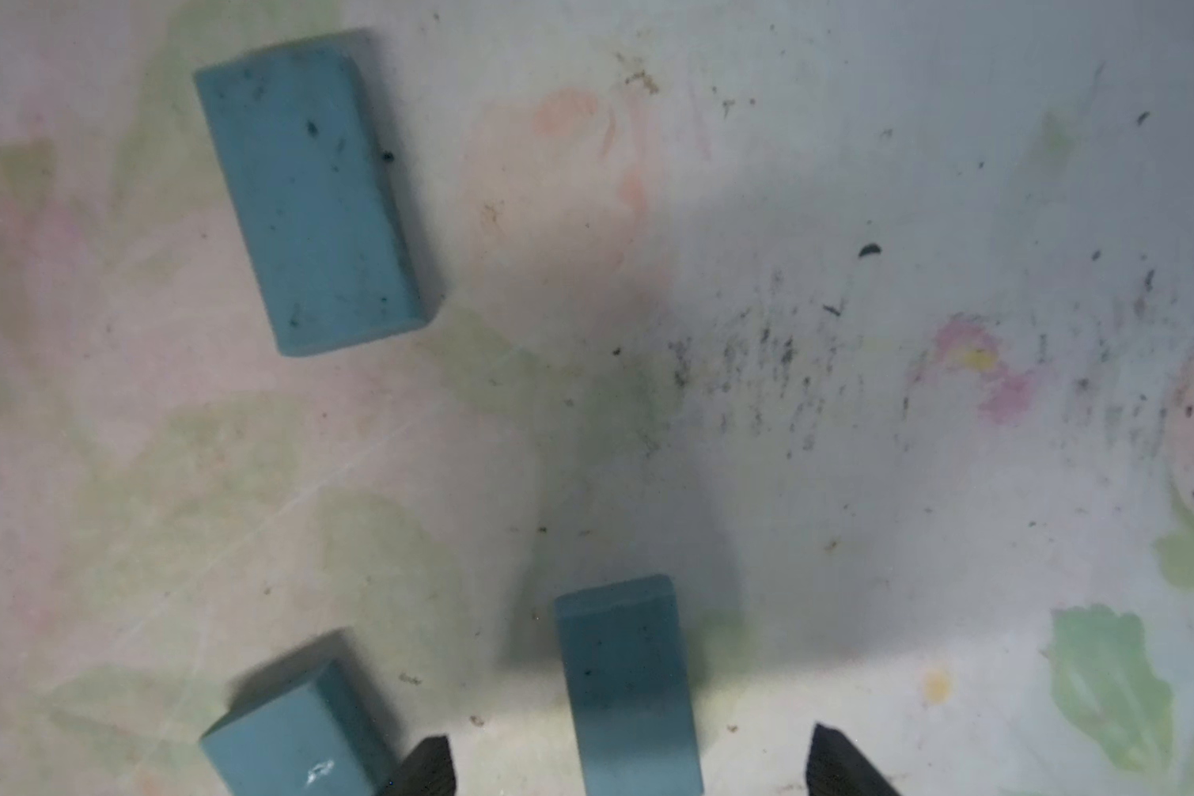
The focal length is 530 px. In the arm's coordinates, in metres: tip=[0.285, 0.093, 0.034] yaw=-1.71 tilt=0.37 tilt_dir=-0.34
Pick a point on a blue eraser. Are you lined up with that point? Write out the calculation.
Blue eraser: at (619, 623)
Spot straight below the gripper: (613, 705)
Offset right in the picture ≈ 0.001 m
Offset up in the picture ≈ 0.017 m
Picture right, in the arm's axes = (cos(yaw), sin(yaw)) = (cos(-1.71), sin(-1.71)) = (-0.139, -0.990)
Picture up, in the arm's axes = (-sin(yaw), cos(yaw)) = (0.990, -0.139)
Move = offset right × picture right + offset up × picture up = 0.001 × (-0.139, -0.990) + 0.017 × (0.990, -0.139) = (0.017, -0.003) m
Target = tip + move = (0.285, 0.093) + (0.017, -0.003) = (0.302, 0.090) m
Distance to move = √(0.017² + (-0.003)²) = 0.017 m
Lined up (within 0.02 m)? 0.017 < 0.02, so yes
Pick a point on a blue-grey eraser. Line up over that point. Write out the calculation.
Blue-grey eraser: at (297, 752)
Spot straight below the gripper: (613, 705)
Offset right in the picture ≈ -0.063 m
Offset up in the picture ≈ -0.006 m
Picture right, in the arm's axes = (cos(yaw), sin(yaw)) = (cos(-1.71), sin(-1.71)) = (-0.139, -0.990)
Picture up, in the arm's axes = (-sin(yaw), cos(yaw)) = (0.990, -0.139)
Move = offset right × picture right + offset up × picture up = -0.063 × (-0.139, -0.990) + (-0.006) × (0.990, -0.139) = (0.003, 0.063) m
Target = tip + move = (0.285, 0.093) + (0.003, 0.063) = (0.288, 0.156) m
Distance to move = √(0.003² + 0.063²) = 0.063 m
Lined up before the move (within 0.02 m)? 0.063 ≥ 0.02, so no
